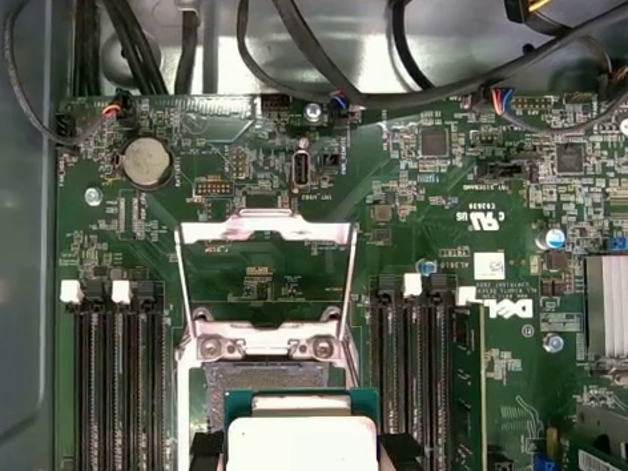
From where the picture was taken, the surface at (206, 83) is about 241 mm away.
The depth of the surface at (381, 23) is 248 mm.
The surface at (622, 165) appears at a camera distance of 236 mm.
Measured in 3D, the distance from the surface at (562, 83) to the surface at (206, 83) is 163 mm.
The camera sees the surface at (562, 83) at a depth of 251 mm.
